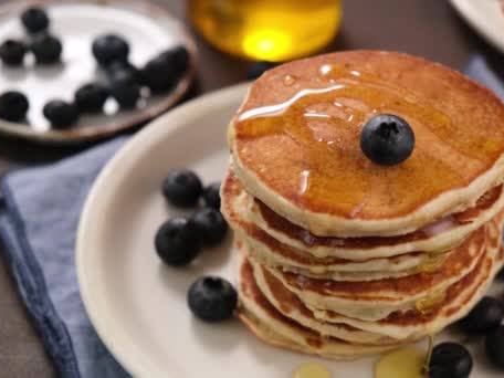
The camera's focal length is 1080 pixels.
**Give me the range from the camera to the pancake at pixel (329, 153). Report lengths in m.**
The camera is 0.332 m from the pancake at pixel (329, 153).

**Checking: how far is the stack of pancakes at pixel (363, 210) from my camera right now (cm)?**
Depth: 31.9 cm.

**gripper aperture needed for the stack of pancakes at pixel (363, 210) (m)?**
Just about 0.094 m.

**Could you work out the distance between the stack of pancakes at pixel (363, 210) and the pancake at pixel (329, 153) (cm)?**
The distance is about 2.4 cm.

